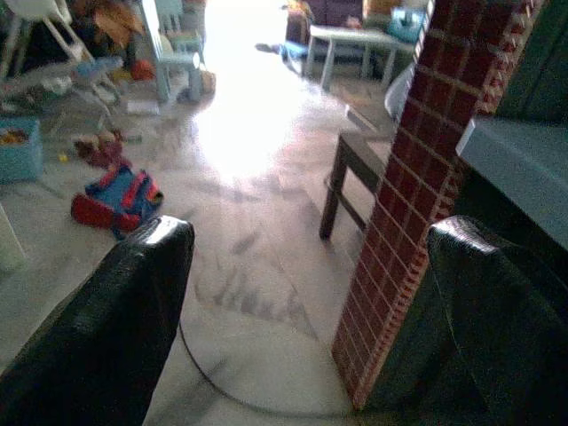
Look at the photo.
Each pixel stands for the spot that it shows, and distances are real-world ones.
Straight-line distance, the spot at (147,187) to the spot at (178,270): 139.9 cm.
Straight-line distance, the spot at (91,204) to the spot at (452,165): 114.9 cm.
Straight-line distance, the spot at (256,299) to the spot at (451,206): 69.2 cm.
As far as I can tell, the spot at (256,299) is 104.8 cm from the camera.
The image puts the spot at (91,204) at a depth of 121.8 cm.
